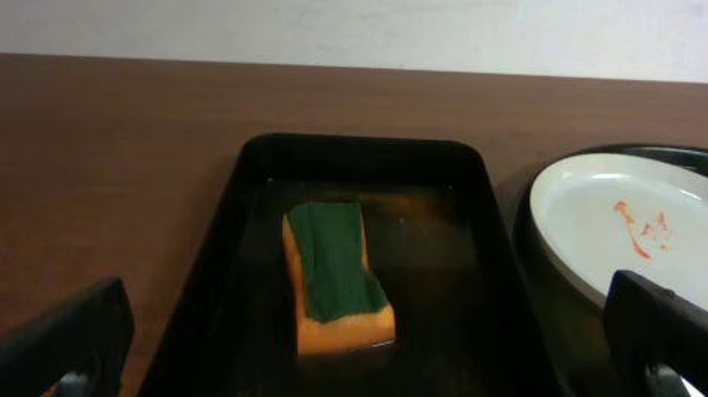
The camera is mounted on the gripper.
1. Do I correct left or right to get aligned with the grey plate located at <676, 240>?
Easy: right.
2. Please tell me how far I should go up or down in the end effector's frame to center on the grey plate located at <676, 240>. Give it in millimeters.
You'd move 163 mm down.
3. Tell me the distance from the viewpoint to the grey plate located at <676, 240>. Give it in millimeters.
Depth: 364 mm.
